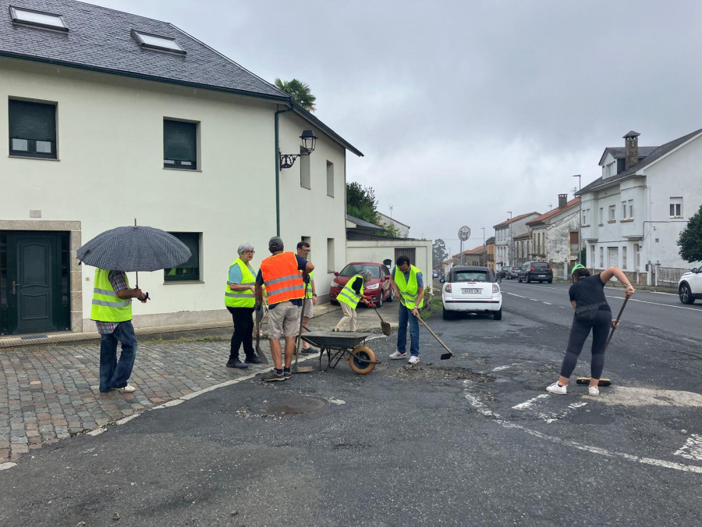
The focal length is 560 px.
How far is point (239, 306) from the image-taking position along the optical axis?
8117 millimetres

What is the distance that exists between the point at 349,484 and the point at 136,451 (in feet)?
6.44

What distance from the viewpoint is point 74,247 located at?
1154cm

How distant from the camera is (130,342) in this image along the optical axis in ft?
21.3

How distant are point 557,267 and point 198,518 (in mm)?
63252

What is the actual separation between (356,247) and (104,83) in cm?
1178

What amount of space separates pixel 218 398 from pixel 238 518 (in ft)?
10.2

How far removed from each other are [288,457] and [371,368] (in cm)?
334

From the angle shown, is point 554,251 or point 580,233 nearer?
point 580,233

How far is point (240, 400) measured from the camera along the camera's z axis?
634cm

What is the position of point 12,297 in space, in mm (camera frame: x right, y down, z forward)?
(-6694, 678, 11102)

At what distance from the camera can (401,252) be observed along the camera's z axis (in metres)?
22.7

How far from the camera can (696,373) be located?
25.4ft

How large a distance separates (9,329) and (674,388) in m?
11.4

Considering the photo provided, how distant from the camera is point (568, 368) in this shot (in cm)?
656

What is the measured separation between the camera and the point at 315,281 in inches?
721

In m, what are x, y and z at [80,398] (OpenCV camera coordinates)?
(-3.10, 1.55, 6.45)

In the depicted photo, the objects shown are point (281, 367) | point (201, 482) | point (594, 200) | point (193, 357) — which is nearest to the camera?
point (201, 482)

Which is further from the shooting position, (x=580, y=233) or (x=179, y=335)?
(x=580, y=233)

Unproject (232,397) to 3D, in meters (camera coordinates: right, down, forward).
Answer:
(-1.37, 1.55, 6.49)

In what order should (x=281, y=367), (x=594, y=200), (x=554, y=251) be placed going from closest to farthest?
1. (x=281, y=367)
2. (x=594, y=200)
3. (x=554, y=251)

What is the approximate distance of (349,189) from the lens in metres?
40.6

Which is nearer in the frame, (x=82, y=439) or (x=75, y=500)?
(x=75, y=500)
